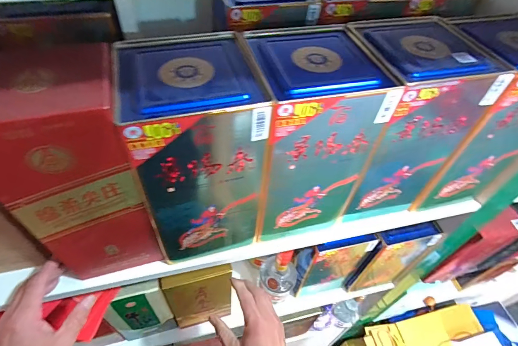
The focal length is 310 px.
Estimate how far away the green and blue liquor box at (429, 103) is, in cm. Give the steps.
Opposite edges: (410, 19), (410, 203)
Actual span ≈ 27.7 cm
Span in the image = 203 - 19 = 184 px
Depth = focal length × actual span / span in the image = 310 × 27.7 / 184 = 46.7 cm
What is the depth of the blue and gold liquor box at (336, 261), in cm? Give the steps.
Opposite edges: (296, 263), (378, 243)
Actual span ≈ 20.6 cm
Span in the image = √((378 - 296)² + (263 - 243)²) = 84 px
Depth = focal length × actual span / span in the image = 310 × 20.6 / 84 = 76.0 cm
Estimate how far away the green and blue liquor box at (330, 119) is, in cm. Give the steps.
Opposite edges: (321, 26), (321, 225)
Actual span ≈ 28.3 cm
Span in the image = 225 - 26 = 199 px
Depth = focal length × actual span / span in the image = 310 × 28.3 / 199 = 44.1 cm
